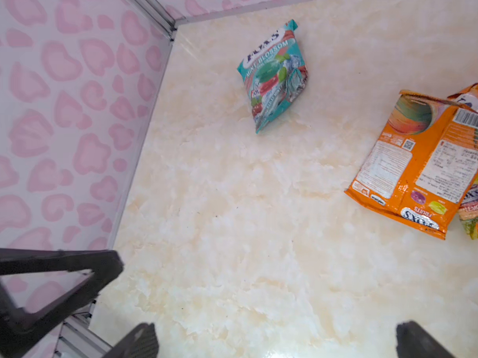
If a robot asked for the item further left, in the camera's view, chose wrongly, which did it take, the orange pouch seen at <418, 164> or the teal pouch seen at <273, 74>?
the orange pouch
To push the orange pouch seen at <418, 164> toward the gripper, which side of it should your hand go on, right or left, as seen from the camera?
right
